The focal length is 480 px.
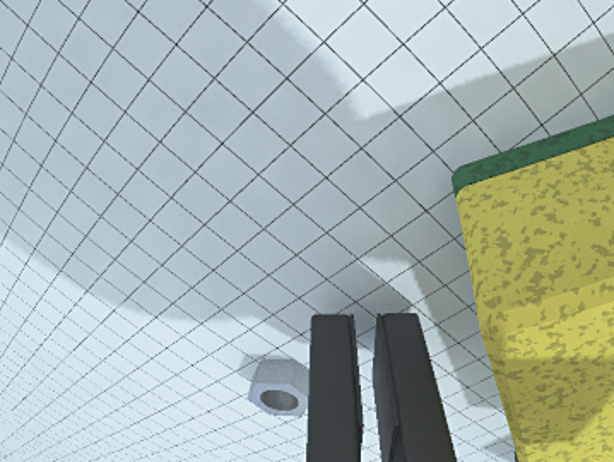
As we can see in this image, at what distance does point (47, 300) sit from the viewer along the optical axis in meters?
0.13

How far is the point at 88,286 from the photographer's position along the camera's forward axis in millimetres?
122

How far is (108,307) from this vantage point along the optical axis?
4.96 inches

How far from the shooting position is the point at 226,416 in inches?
5.98

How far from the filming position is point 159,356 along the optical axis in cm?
13.6

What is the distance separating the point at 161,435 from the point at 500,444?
12.3 centimetres

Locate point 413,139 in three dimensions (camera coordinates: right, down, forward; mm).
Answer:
(19, -16, 84)

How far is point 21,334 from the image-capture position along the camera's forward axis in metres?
0.15

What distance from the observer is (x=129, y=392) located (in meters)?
0.15

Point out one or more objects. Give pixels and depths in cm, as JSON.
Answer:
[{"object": "nut", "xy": [279, 379], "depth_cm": 12.2}]

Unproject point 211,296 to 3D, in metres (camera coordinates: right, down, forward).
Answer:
(-0.023, 0.016, 0.116)

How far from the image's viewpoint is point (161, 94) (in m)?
0.09
